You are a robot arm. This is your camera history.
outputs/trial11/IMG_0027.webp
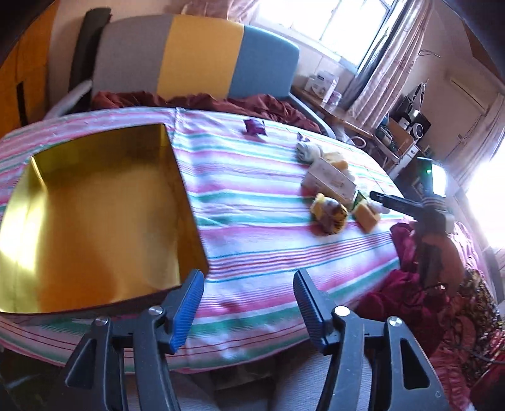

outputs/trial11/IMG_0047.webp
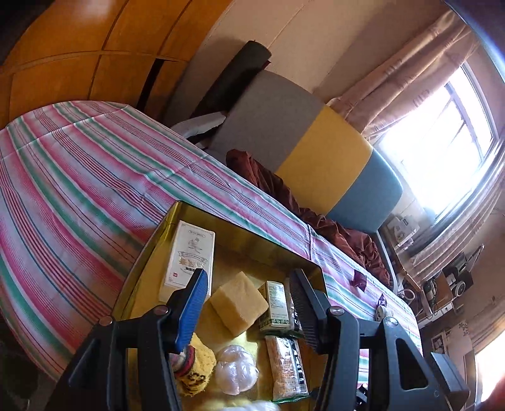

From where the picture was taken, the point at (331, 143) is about 87.7 centimetres away.
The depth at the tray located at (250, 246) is 31.2 centimetres.
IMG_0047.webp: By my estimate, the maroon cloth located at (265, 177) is 61.0 centimetres from the camera.
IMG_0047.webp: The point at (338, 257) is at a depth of 51.3 centimetres.
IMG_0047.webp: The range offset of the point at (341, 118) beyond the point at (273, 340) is 63.8 centimetres.
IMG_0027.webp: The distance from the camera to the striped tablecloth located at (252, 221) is 27.2 centimetres.
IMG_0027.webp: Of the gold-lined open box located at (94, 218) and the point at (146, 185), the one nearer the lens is the gold-lined open box located at (94, 218).
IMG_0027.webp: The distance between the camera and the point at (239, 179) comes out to 32.2 centimetres.
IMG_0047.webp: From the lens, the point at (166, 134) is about 45.9 centimetres away.
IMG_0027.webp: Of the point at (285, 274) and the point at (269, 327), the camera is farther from the point at (285, 274).
